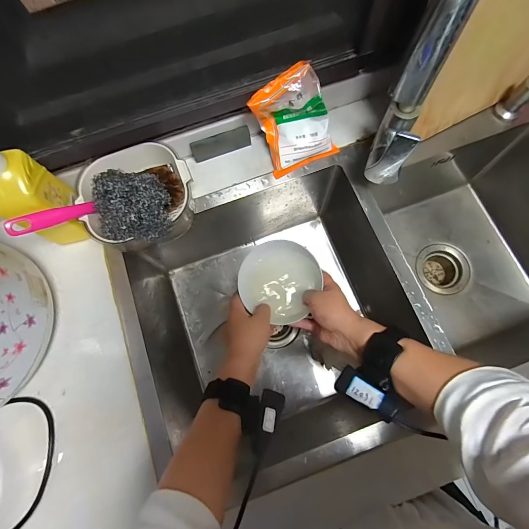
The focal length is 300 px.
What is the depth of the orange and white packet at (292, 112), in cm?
47.0
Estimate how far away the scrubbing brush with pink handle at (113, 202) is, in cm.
40.6
